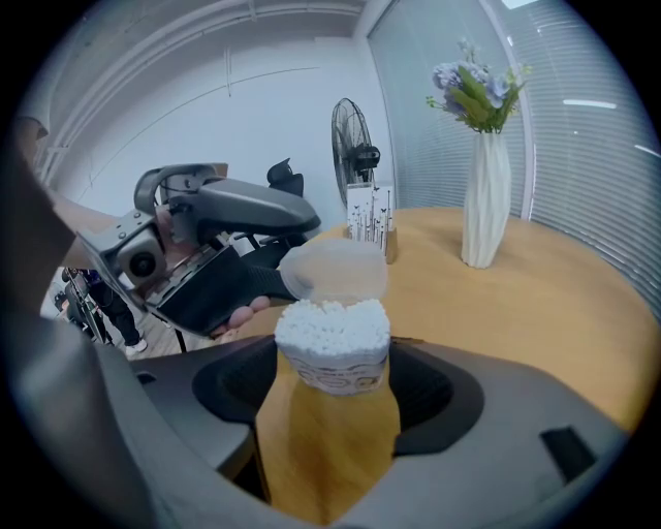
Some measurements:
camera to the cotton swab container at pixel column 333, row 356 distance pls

2.9 inches

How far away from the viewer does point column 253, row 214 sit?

3.2 inches

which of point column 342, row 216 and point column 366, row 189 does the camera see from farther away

Point column 342, row 216

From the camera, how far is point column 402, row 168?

47.0 inches

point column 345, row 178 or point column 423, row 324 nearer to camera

Point column 423, row 324

